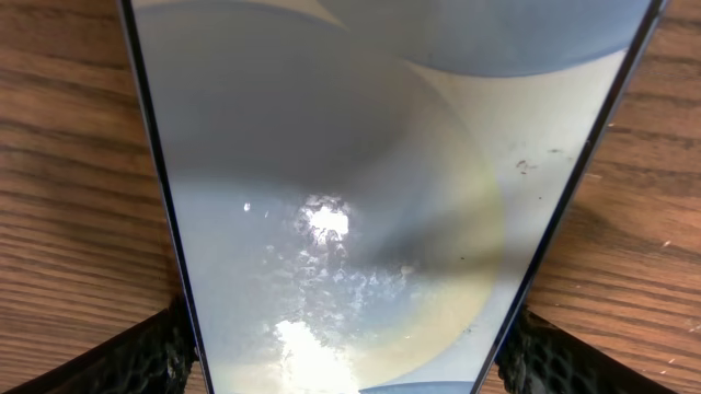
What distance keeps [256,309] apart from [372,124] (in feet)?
0.173

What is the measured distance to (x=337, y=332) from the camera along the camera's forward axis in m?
0.088

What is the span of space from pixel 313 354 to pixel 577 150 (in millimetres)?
76

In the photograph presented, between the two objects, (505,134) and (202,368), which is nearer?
(505,134)

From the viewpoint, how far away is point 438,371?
96 mm

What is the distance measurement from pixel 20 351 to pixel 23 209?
5.7cm

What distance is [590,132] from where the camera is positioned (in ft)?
0.203

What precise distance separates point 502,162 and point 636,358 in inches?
3.33

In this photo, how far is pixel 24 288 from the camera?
91 millimetres

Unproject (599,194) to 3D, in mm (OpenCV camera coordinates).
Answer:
(51, -1, 73)

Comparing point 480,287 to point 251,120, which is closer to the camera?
point 251,120

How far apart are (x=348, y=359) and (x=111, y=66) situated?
8.3 centimetres

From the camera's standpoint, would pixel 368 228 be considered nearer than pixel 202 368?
Yes

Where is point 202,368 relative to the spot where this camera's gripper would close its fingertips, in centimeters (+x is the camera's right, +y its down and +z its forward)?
(-4.1, 1.4, 0.4)

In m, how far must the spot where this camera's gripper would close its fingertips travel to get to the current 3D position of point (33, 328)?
0.089

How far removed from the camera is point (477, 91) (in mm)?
57

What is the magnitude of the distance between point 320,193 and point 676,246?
8.1 centimetres

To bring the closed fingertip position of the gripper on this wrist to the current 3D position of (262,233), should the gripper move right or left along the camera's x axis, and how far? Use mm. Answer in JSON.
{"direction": "left", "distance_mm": 17}

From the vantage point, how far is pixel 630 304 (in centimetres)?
9.0

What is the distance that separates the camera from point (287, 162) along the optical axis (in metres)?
0.064

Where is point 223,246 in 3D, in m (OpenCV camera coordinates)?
(-0.027, 0.010, 0.075)

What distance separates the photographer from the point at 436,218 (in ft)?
0.231

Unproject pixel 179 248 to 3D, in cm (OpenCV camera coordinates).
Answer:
(-3.7, 1.1, 7.6)

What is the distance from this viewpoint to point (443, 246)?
7.4 cm
